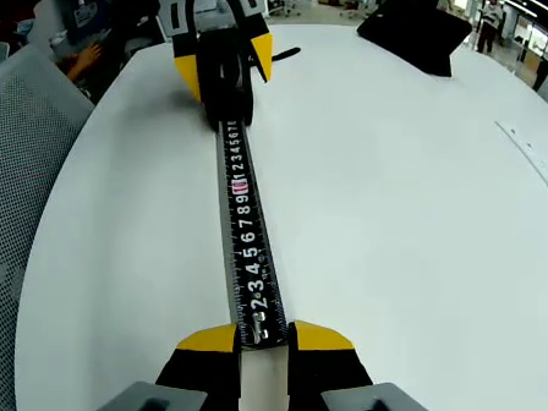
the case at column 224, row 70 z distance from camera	0.205 metres
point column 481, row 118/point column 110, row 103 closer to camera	Point column 481, row 118
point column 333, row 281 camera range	0.144 metres
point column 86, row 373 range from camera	0.102 metres
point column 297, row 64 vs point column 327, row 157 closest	Point column 327, row 157
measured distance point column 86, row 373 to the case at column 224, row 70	0.258 metres
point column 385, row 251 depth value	0.155 metres
